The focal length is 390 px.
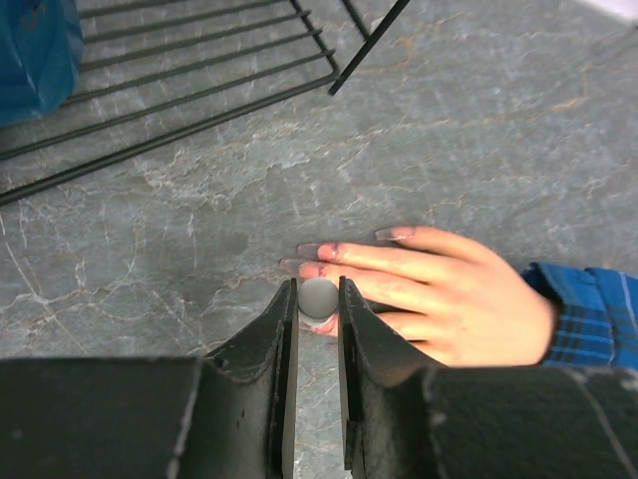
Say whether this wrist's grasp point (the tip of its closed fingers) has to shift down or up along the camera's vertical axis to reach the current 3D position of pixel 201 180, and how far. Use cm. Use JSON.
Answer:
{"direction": "up", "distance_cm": 5.2}

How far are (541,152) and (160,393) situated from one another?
16.36 inches

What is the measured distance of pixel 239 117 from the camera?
23.4 centimetres

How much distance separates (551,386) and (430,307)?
7.94 inches

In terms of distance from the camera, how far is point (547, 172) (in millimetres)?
368

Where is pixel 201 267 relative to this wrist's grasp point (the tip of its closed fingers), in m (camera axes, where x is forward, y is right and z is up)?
(0.054, -0.062, 0.004)

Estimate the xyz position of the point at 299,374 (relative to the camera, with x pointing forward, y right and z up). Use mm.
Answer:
(214, -14, -73)

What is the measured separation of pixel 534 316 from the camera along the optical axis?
0.25m

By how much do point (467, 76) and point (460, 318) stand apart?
22.9 centimetres

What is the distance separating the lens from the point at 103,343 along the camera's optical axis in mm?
176

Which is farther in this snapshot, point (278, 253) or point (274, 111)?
point (274, 111)

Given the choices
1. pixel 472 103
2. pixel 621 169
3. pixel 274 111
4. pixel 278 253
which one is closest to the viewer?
pixel 278 253

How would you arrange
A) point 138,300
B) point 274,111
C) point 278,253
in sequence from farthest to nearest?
point 274,111 > point 278,253 > point 138,300

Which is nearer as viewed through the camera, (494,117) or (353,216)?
(353,216)

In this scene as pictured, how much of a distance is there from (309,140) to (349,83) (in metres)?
0.06

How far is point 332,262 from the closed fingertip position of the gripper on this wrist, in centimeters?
7.8

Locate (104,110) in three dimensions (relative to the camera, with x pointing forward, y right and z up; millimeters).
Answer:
(199, -114, 67)

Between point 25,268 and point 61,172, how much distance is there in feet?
0.15

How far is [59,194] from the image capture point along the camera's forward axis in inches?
7.16

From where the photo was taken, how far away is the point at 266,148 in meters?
0.24

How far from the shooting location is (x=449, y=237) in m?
0.26

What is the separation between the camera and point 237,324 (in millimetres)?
205

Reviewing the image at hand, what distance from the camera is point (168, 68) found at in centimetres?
22.0

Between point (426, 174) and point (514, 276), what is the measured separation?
96mm

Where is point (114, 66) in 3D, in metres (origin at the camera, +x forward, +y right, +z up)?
(0.206, -0.113, 0.093)

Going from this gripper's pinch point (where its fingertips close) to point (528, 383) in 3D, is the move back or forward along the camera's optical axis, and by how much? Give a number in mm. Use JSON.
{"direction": "back", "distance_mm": 116}
